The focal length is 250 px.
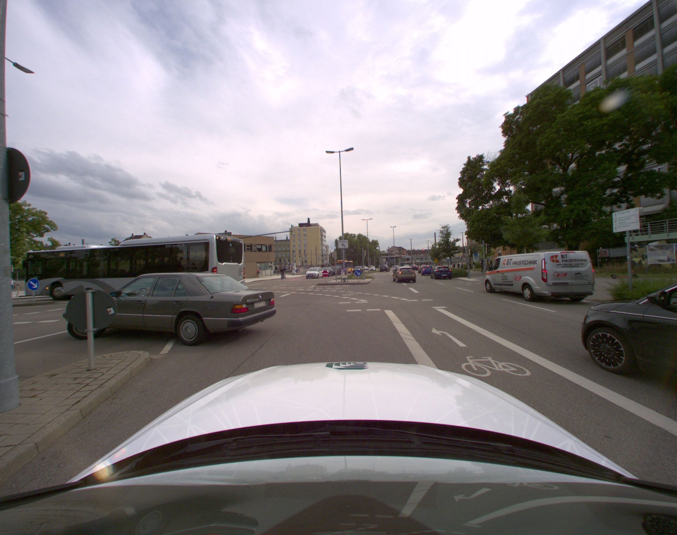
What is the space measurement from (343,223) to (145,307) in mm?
19140

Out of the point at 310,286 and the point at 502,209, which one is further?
the point at 502,209

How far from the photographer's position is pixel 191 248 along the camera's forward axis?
1474 cm

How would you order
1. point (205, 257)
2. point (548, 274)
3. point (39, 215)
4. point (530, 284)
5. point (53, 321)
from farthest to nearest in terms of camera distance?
point (39, 215) > point (205, 257) > point (530, 284) > point (548, 274) > point (53, 321)

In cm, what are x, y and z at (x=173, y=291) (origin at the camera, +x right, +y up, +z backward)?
(-382, -56, -570)

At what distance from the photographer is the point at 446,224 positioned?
111 feet

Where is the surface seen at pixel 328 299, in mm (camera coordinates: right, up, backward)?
(-700, -1540, -11704)

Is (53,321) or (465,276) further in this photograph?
(465,276)

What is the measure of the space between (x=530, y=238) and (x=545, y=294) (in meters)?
7.36

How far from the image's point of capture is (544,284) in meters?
9.37

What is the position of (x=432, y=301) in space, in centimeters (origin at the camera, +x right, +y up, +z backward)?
(377, -147, -1074)

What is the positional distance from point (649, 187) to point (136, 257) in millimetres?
41021

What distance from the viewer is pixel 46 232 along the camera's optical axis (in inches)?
2301

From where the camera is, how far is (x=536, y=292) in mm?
9741

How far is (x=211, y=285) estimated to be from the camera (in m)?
5.45

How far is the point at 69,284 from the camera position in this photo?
14.2 meters

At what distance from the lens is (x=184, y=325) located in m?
5.08

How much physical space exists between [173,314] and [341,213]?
19.3 m

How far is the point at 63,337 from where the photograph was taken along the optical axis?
19.3ft

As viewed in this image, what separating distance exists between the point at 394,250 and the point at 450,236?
44697mm

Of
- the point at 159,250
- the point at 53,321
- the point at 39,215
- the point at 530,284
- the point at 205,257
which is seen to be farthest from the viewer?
the point at 39,215

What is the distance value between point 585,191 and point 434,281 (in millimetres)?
15815

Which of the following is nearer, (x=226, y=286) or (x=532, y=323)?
(x=226, y=286)
